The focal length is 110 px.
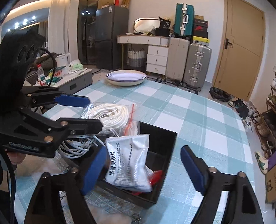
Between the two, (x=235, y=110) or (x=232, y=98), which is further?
(x=232, y=98)

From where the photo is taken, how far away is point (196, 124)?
0.305m

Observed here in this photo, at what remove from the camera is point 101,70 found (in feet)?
7.138

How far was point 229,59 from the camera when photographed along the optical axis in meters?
1.394

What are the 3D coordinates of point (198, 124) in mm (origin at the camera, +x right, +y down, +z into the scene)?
(182, 36, 306)

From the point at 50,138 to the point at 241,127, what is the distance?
1.698 feet

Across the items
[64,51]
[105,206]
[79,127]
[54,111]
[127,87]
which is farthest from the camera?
[64,51]

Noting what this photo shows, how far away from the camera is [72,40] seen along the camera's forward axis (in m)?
2.317

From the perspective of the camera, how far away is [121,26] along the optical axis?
1812 millimetres

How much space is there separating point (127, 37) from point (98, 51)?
2.479ft

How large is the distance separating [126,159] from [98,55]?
255.0 centimetres

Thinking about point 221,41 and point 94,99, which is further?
point 221,41

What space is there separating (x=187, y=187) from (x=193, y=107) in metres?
0.293

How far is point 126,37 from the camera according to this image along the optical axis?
1.716m

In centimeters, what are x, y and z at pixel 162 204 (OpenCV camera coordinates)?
(3.8, 15.1, 13.8)

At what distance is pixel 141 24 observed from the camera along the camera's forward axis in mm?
1797

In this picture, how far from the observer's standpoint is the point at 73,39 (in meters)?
2.294

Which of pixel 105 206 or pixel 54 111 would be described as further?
pixel 54 111

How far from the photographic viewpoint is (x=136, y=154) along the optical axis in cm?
13.1

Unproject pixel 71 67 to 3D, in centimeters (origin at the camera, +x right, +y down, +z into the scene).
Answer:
(-73.0, -49.3, 101.9)

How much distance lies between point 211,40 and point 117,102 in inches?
83.49

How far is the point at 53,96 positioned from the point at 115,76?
428 millimetres

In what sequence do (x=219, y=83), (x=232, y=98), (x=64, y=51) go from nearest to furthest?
(x=232, y=98), (x=219, y=83), (x=64, y=51)
